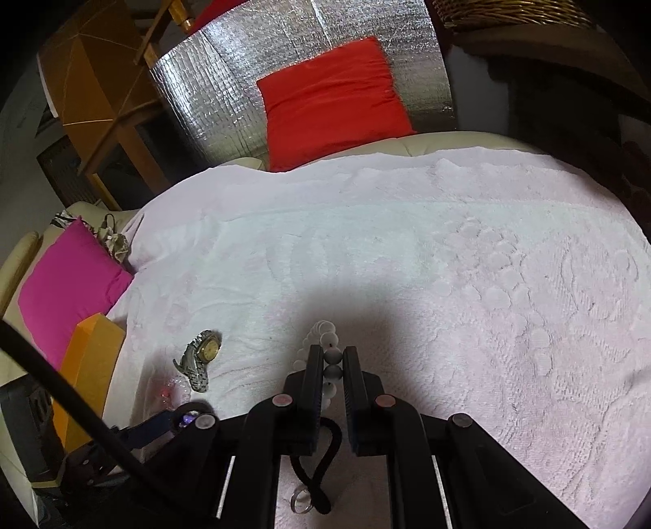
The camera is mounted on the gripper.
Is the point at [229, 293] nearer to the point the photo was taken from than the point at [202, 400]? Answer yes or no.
no
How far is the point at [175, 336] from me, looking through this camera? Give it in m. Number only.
0.258
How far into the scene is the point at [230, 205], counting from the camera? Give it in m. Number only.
0.440
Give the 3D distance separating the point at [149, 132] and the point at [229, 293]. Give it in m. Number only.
0.902
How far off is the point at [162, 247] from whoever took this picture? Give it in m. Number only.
0.508
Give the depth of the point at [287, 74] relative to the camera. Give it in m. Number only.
0.553
